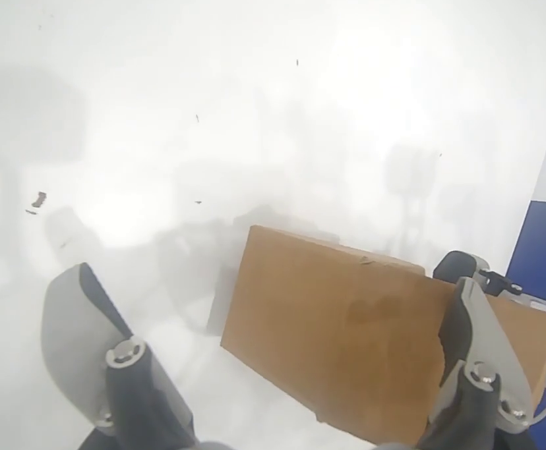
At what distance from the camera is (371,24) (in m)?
0.239

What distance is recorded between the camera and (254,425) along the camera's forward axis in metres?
0.239

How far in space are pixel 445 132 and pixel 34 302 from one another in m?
0.339

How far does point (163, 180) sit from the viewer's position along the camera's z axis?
186 millimetres

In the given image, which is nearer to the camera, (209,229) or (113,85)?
(113,85)

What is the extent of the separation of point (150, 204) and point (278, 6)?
0.141 meters

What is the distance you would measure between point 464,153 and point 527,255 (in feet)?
1.075

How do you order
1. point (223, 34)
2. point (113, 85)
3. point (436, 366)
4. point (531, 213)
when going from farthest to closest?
point (531, 213) → point (223, 34) → point (113, 85) → point (436, 366)

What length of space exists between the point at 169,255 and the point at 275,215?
7.4 cm

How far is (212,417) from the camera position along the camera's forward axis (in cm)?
22.0

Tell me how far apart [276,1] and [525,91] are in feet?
1.119

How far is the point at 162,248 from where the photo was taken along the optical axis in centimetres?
19.0

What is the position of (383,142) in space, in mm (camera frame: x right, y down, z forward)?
(90, -67, 261)

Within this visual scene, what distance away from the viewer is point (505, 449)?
2.49 inches

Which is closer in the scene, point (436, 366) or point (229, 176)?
point (436, 366)

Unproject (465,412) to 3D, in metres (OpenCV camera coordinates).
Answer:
(0.044, 0.043, 0.063)

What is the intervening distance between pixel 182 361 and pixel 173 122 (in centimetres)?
14.6

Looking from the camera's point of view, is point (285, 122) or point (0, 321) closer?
point (0, 321)

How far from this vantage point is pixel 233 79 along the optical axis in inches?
7.76

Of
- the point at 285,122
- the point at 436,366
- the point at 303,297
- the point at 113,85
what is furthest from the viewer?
the point at 285,122

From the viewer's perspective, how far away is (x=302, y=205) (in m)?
0.232

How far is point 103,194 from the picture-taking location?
17.3 centimetres

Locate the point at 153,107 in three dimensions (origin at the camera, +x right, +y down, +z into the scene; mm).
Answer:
(-62, -61, 179)
